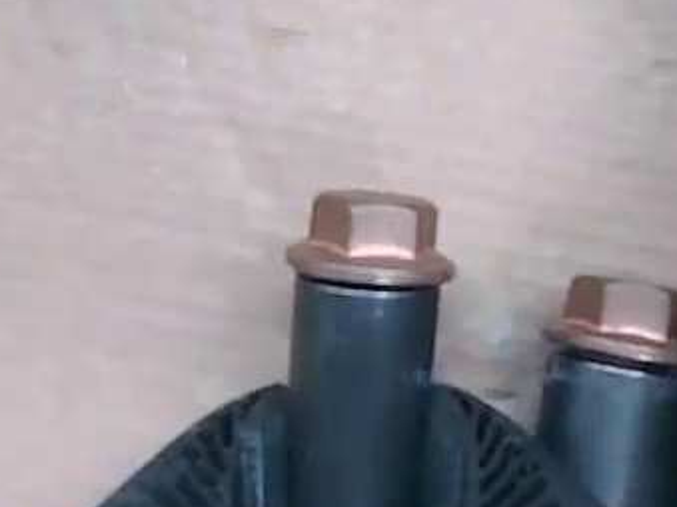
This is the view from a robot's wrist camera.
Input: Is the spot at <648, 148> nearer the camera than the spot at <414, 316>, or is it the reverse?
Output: That would be the spot at <414, 316>.
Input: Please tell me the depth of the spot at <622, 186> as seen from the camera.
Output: Estimated at 141 mm.
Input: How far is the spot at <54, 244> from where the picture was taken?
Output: Estimated at 161 mm.
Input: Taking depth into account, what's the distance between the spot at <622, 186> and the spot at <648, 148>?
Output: 7 mm or so.
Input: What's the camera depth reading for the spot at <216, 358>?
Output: About 153 mm.
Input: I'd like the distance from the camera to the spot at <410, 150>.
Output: I'd estimate 149 mm.
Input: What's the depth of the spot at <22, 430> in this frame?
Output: The camera is 160 mm from the spot at <22, 430>.
